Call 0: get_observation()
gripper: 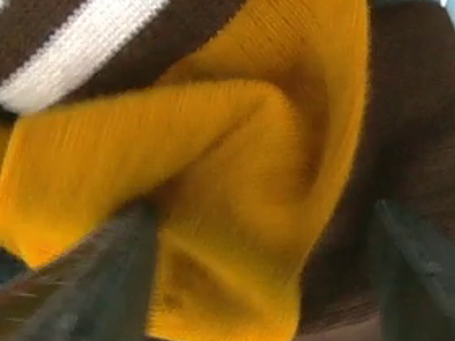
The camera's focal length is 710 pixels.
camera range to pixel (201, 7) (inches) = 5.0
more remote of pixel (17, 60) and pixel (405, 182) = pixel (405, 182)
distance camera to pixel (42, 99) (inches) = 4.9
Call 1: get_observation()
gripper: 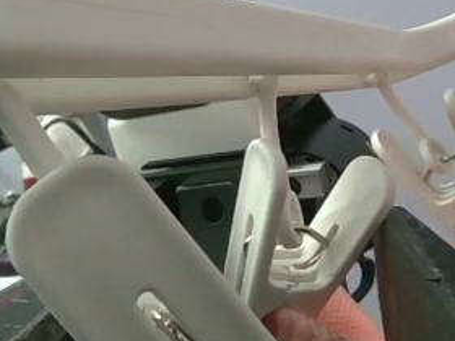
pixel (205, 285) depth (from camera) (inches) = 3.3
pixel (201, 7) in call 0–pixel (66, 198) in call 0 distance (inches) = 1.6
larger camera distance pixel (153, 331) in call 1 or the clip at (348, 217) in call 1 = clip at (348, 217) in call 1
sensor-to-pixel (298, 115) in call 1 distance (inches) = 11.6
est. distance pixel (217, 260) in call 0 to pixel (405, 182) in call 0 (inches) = 2.4
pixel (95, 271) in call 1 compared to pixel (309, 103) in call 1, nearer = pixel (95, 271) in call 1
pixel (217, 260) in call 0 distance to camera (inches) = 5.3
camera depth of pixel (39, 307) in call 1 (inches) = 3.6
